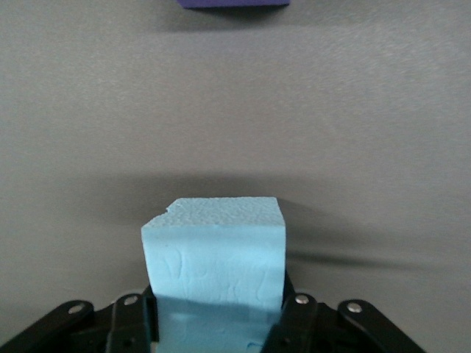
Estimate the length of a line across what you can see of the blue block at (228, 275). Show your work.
Actual size: about 5.5 cm
Endpoints: (149, 275), (283, 275)
Size in the image = 283 - 149 = 134 px
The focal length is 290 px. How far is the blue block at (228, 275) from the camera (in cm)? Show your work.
Depth = focal length * actual size / size in the image = 290 * 5.5 / 134 = 11.9 cm
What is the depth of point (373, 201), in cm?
16.0
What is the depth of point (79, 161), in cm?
18.9
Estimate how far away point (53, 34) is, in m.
0.179
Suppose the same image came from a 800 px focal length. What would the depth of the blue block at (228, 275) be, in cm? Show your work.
Depth = focal length * actual size / size in the image = 800 * 5.5 / 134 = 32.8 cm
